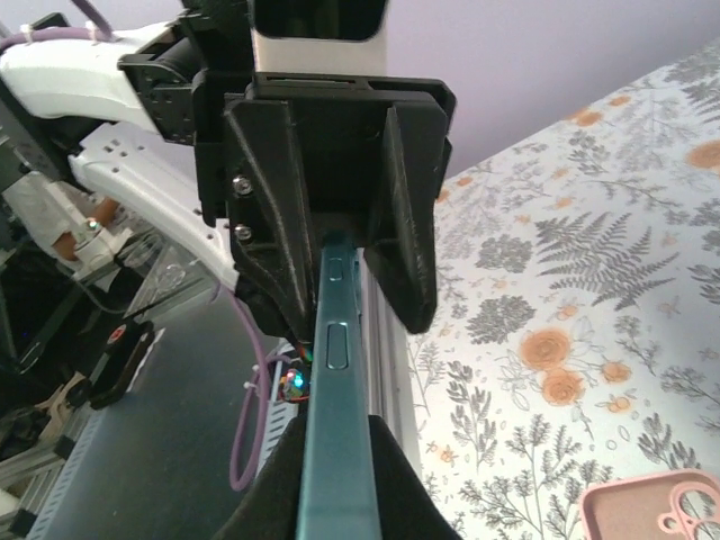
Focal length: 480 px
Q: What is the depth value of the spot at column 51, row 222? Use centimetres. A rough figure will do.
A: 141
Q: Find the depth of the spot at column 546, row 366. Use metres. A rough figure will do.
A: 0.39
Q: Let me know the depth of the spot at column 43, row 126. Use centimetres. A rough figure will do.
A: 41
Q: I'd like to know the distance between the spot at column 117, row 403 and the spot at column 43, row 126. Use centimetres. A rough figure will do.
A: 48
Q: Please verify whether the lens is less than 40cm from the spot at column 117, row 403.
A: no
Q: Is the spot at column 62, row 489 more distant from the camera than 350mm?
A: yes
